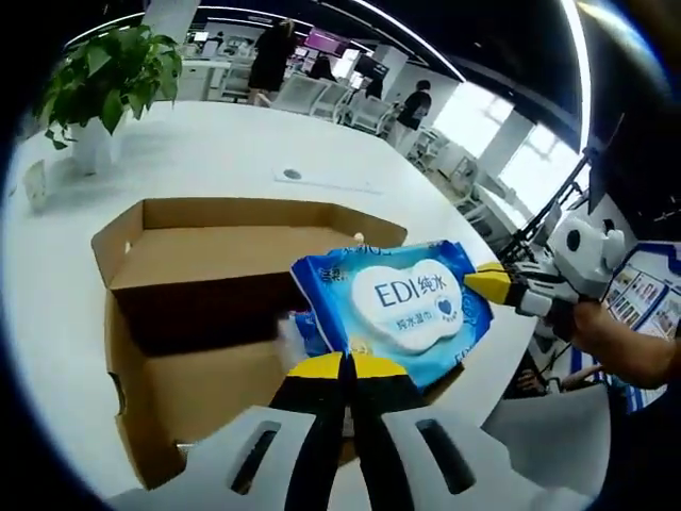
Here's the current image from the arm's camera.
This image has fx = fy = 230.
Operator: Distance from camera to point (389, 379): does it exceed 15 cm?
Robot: No
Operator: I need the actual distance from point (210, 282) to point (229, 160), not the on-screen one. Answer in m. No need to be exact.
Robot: 0.38 m
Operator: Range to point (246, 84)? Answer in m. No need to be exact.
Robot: 1.99 m
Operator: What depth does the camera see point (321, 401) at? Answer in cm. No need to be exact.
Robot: 7 cm
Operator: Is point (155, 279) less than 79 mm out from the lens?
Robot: No
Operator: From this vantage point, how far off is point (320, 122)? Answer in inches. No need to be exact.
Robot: 34 in
